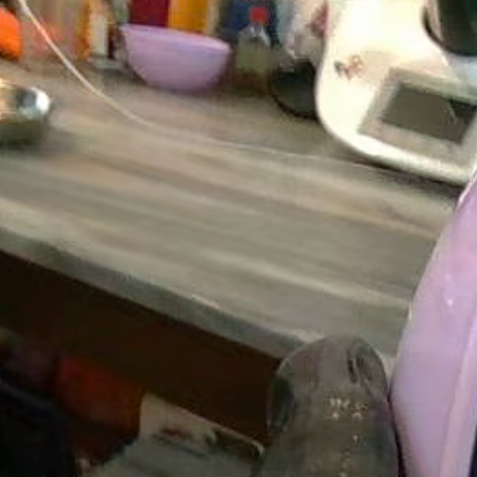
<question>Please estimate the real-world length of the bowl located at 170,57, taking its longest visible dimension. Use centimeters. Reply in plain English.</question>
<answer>The longest visible dimension of the bowl located at 170,57 is 12.3 centimetres.</answer>
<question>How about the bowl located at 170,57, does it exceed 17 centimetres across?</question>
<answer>No.</answer>
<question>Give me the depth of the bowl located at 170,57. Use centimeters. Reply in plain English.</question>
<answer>Relative to the camera, the bowl located at 170,57 sits at a depth of 91.2 centimetres.</answer>
